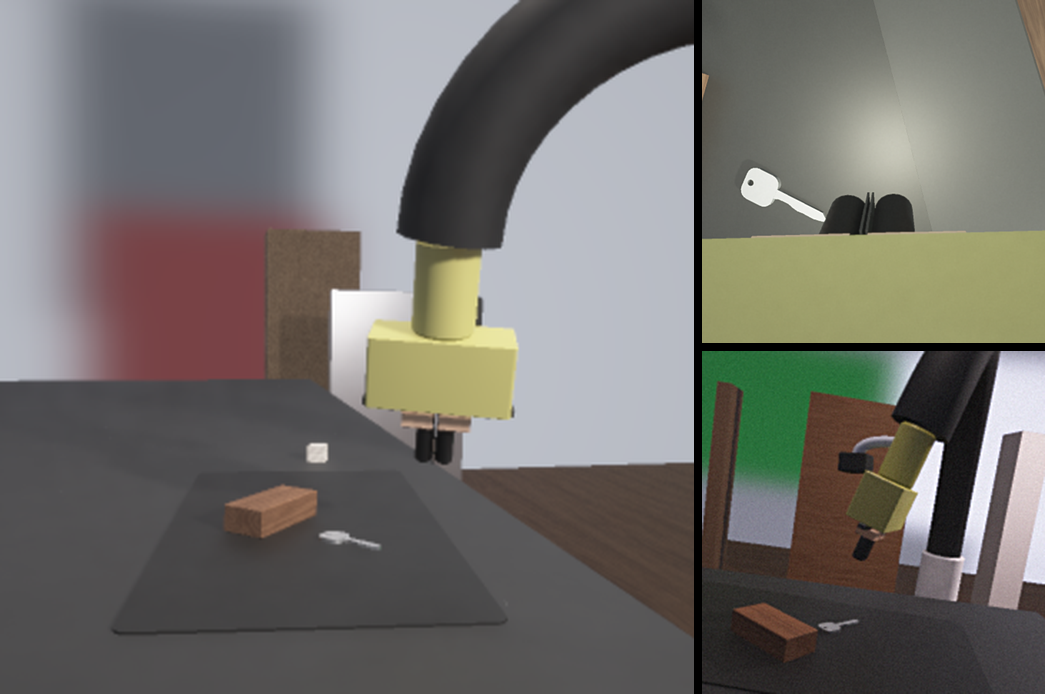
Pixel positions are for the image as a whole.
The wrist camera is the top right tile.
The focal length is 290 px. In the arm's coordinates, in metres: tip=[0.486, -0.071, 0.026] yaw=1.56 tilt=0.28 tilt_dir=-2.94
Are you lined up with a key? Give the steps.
Key: pixel (771, 192)
Spot straight below the gripper: (889, 183)
Offset right in the picture ≈ -0.070 m
Offset up in the picture ≈ -0.003 m
Picture right, in the arm's axes = (cos(yaw), sin(yaw)) = (cos(1.56), sin(1.56)) = (0.011, 1.000)
Picture up, in the arm's axes = (-sin(yaw), cos(yaw)) = (-1.000, 0.011)
Move = offset right × picture right + offset up × picture up = -0.070 × (0.011, 1.000) + (-0.003) × (-1.000, 0.011) = (0.002, -0.070) m
New position = tip + move = (0.486, -0.071) + (0.002, -0.070) = (0.488, -0.141) m
Length of the move = √(0.002² + (-0.070)²) = 0.070 m
Lined up (within 0.02 m)? 0.070 ≥ 0.02, so no
